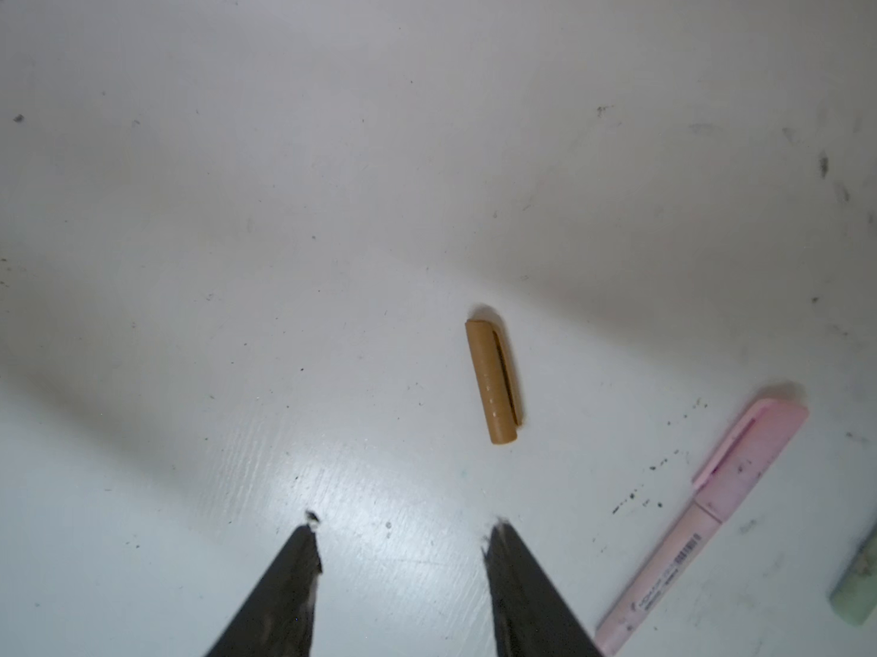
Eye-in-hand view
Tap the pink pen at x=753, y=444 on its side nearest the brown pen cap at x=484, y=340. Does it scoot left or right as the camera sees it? right
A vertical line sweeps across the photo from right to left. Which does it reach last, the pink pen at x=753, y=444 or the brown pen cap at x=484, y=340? the brown pen cap
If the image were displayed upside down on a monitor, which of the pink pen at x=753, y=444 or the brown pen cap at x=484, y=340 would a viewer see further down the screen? the brown pen cap
